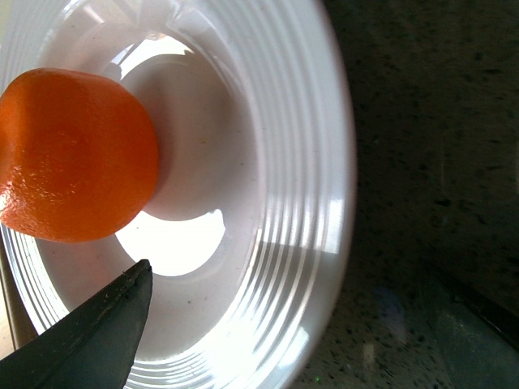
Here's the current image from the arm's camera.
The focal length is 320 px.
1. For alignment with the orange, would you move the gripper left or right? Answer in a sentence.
The lateral correction needed for the orange is to the left.
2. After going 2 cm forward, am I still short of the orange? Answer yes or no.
yes
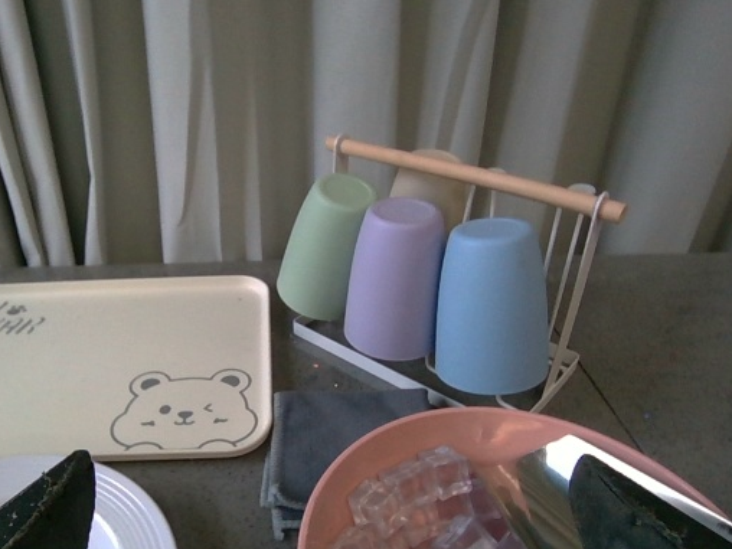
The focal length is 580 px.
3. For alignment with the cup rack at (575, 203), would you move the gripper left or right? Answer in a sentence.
The lateral correction needed for the cup rack is to the right.
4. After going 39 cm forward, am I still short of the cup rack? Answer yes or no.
no
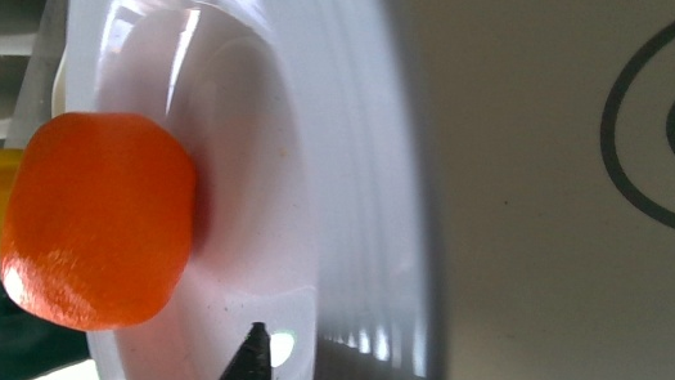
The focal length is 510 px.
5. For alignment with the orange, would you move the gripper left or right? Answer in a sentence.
The lateral correction needed for the orange is to the left.
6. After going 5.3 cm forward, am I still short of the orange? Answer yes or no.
no
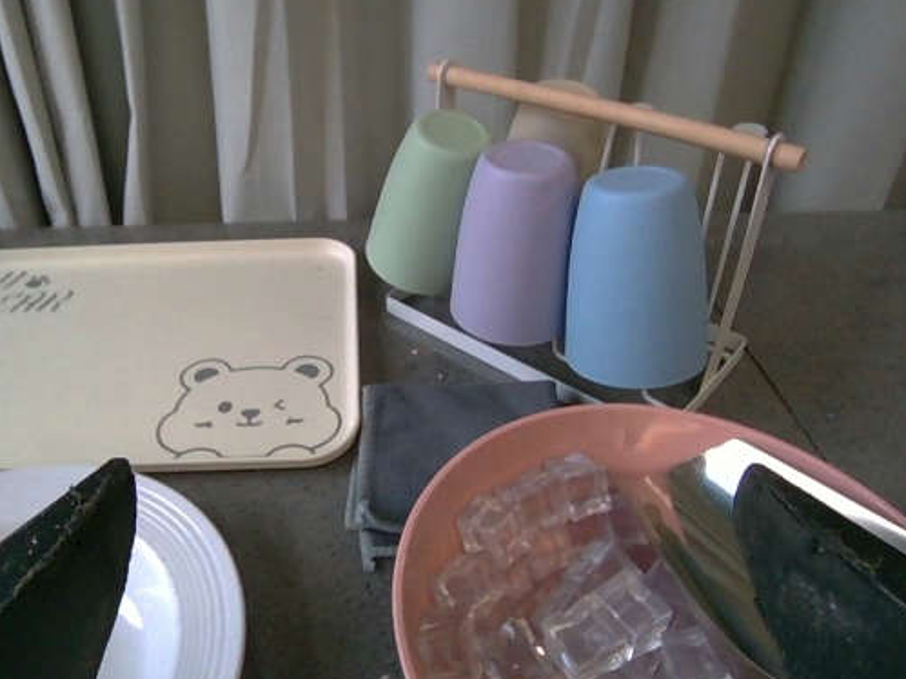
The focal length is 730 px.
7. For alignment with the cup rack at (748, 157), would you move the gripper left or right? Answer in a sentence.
The lateral correction needed for the cup rack is to the right.
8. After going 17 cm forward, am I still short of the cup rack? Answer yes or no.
yes
